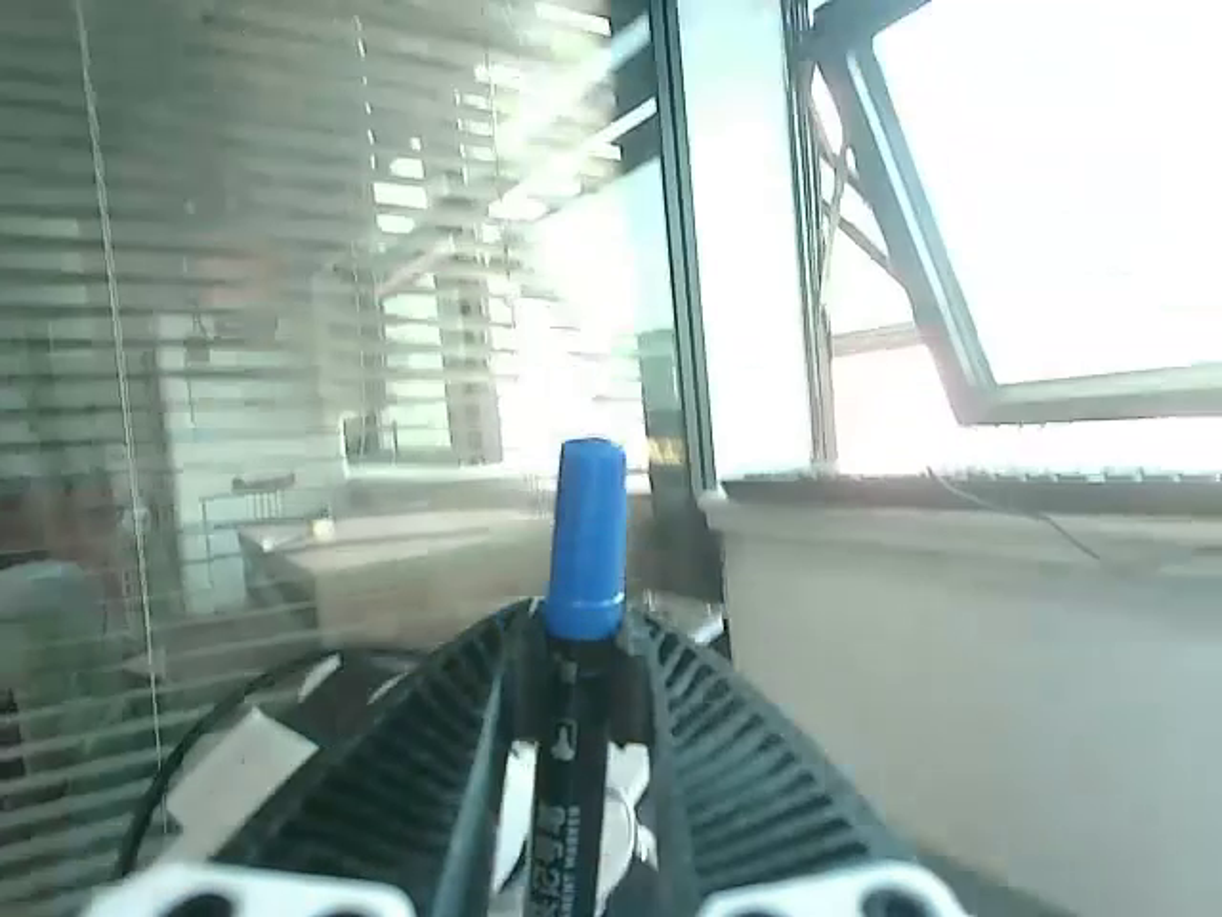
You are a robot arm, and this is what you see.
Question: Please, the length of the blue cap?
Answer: 2.8 centimeters

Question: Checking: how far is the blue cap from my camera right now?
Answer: 12.0 centimeters

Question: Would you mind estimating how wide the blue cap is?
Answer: 1.0 centimeters

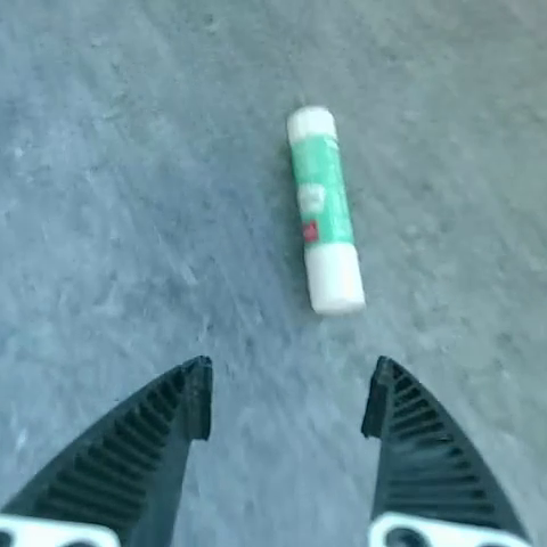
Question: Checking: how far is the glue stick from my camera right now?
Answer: 20.2 centimeters

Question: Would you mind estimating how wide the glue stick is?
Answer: 1.9 centimeters

